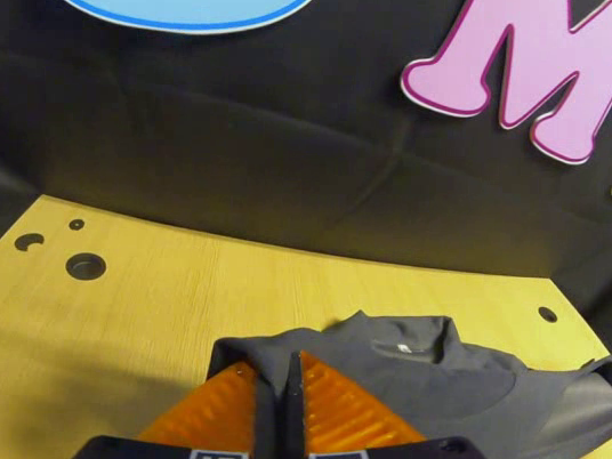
Tell me how far into the scene point (232,64) sits, measured from the camera. Measure in cm. A rough figure will do. Return JSON.
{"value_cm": 32}
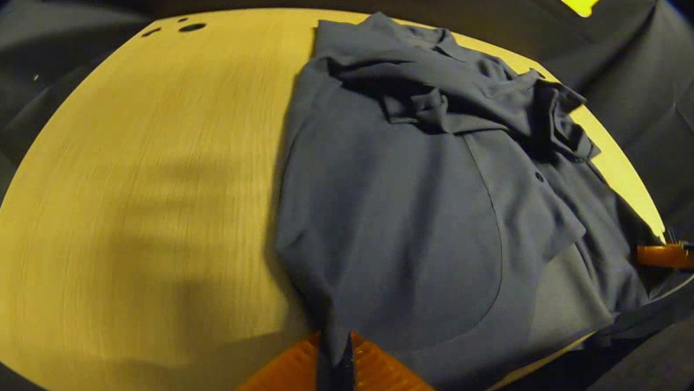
Tell me how far into the scene point (158,290) sits, measured from the camera. Measure in cm. A rough figure will do. Return JSON.
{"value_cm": 15}
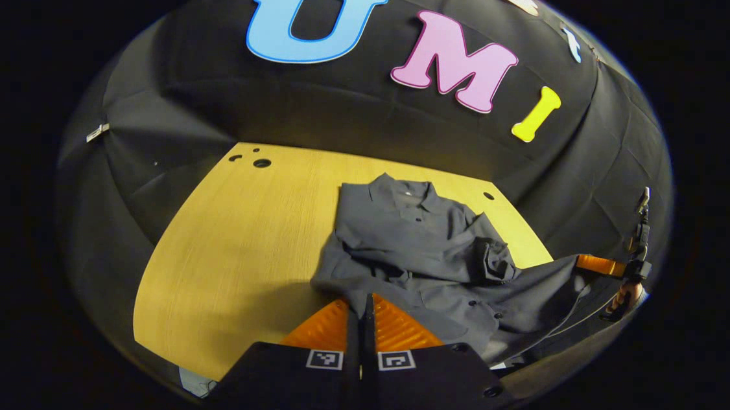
Tell me how far into the scene point (493,271) sits, measured from the camera. Measure in cm. A rough figure will do. Return JSON.
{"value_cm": 35}
